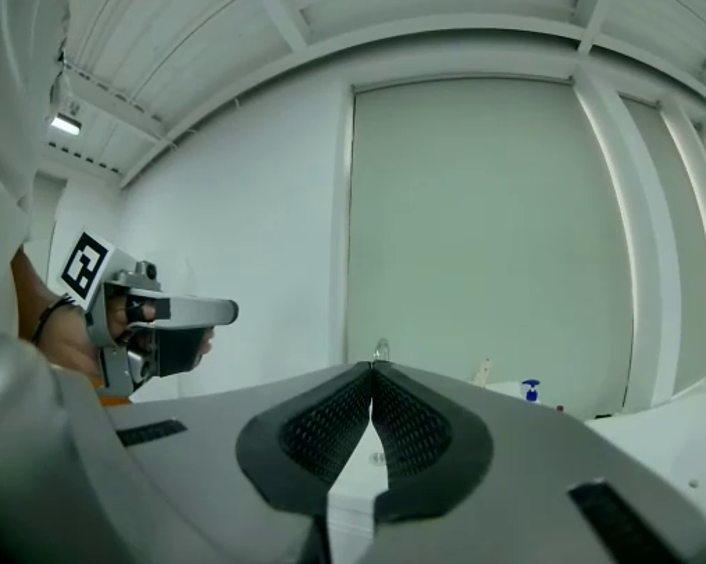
- Find the depth of the small bottle at (531,391).
A) 20 cm
B) 44 cm
C) 96 cm
D) 9 cm
- B) 44 cm
- Find the depth of the surface at (266,103).
A) 78 cm
B) 52 cm
C) 118 cm
- C) 118 cm
- Find the depth of the surface at (519,329).
A) 150 cm
B) 78 cm
- B) 78 cm
- Find the depth of the surface at (337,65).
A) 45 cm
B) 97 cm
C) 21 cm
D) 210 cm
- B) 97 cm
